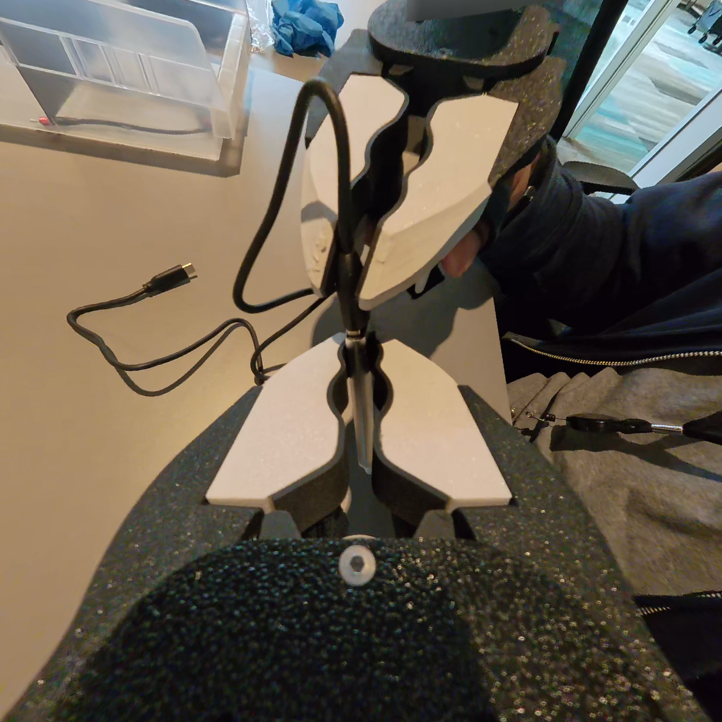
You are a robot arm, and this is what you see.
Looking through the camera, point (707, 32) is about 4.11 metres away.
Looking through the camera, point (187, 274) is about 0.23 metres away.
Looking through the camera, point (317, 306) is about 0.25 metres away.
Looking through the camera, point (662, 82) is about 3.53 metres away.
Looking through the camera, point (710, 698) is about 0.18 metres away.
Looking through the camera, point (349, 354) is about 0.11 metres away.
